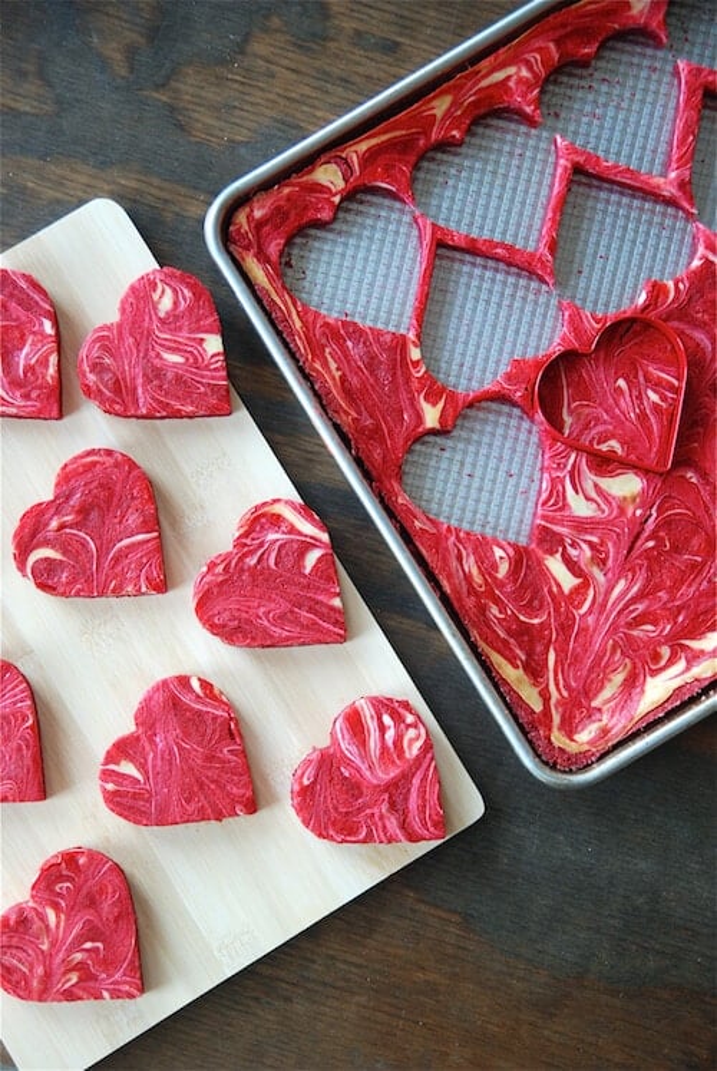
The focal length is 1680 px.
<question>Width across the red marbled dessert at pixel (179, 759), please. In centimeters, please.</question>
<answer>My estimate is 6.5 centimeters.</answer>
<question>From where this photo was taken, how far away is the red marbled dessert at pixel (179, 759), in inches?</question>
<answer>27.5 inches or so.</answer>
